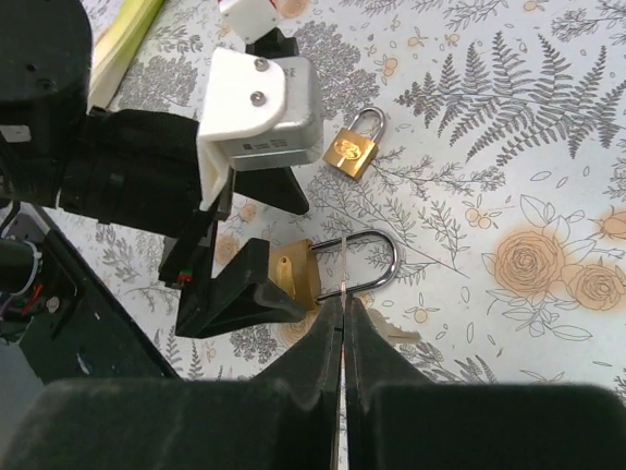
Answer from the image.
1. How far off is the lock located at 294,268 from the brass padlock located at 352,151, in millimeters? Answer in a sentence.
Taking depth into account, the brass padlock located at 352,151 and the lock located at 294,268 are 101mm apart.
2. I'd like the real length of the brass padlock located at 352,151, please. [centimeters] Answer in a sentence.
Judging from the image, the brass padlock located at 352,151 is about 6.0cm long.
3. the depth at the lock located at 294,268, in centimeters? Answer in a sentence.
From the viewpoint of this photo, the lock located at 294,268 is 32.8cm away.
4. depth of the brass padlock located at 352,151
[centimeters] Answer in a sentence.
The brass padlock located at 352,151 sits 33.2cm from the camera.
